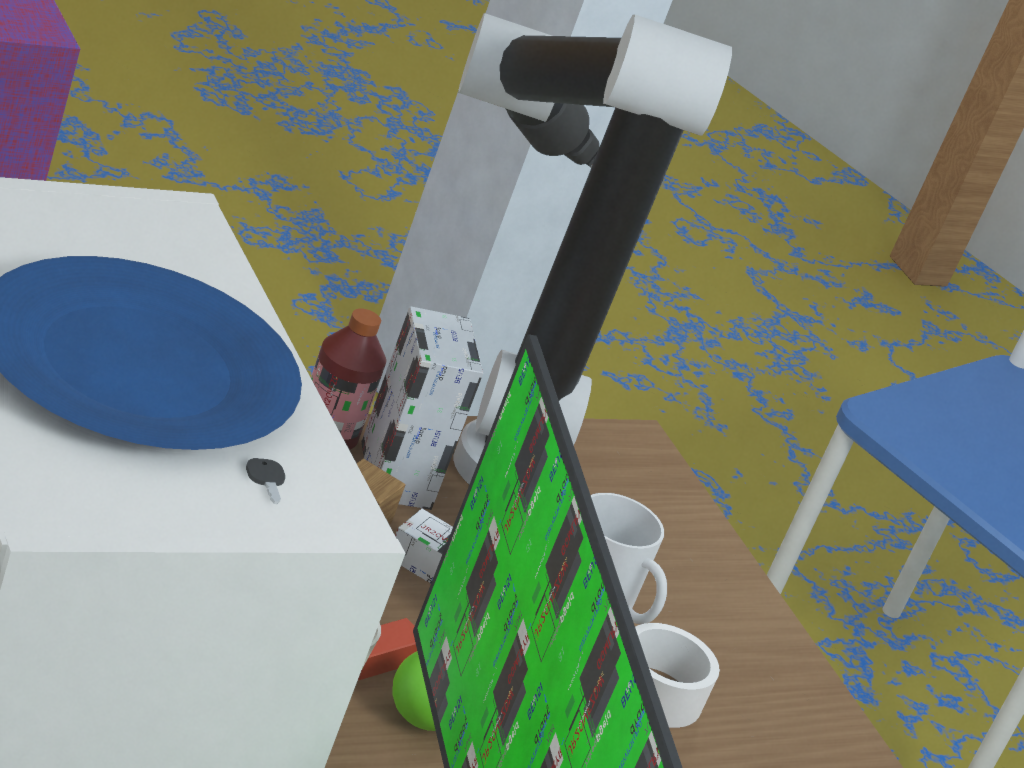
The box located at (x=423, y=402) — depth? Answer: 246 centimetres
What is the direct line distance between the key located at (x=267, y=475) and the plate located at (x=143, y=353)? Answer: 14 centimetres
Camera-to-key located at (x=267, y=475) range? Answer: 167 centimetres
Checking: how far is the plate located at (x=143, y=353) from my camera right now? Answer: 174 centimetres
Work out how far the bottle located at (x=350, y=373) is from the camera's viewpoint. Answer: 252 centimetres
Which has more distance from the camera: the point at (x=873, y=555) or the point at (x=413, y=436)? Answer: The point at (x=873, y=555)
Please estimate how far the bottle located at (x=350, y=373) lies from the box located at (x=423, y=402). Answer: 10 centimetres
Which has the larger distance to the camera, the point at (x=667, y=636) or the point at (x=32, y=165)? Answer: The point at (x=32, y=165)
